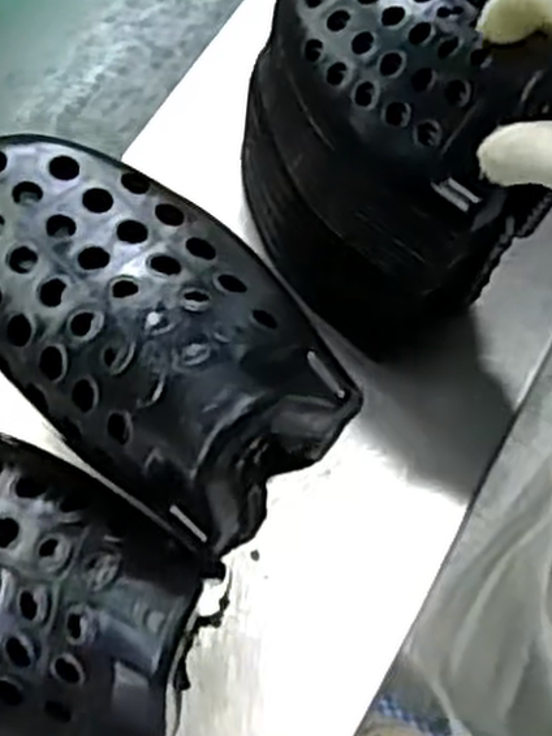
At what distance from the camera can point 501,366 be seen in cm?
50.7

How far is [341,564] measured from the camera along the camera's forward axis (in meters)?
0.464

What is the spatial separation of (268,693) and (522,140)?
253mm

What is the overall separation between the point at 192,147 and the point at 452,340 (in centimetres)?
17.1

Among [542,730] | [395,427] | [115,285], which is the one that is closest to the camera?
[115,285]

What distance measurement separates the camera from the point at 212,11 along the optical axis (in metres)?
0.585

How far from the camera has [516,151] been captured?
337 mm

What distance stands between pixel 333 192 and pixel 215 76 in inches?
6.62

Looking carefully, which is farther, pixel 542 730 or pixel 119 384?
pixel 542 730

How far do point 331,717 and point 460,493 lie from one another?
113 millimetres

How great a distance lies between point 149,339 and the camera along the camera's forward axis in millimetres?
281

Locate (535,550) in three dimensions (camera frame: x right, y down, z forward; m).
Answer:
(0.188, 0.130, 0.777)

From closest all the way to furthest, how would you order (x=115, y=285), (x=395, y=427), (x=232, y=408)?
(x=232, y=408) < (x=115, y=285) < (x=395, y=427)

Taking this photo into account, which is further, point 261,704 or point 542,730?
point 542,730

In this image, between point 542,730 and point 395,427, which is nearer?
point 395,427

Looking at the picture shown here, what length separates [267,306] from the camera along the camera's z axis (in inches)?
12.09

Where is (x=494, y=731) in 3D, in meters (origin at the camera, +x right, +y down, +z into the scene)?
(0.160, 0.268, 0.810)

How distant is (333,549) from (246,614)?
49mm

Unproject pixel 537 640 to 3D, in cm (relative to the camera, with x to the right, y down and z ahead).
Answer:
(18.1, 18.8, 75.5)

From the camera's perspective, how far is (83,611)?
0.287m

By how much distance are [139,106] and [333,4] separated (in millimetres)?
192

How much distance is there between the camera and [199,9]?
0.584 metres

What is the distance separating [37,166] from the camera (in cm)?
31.1
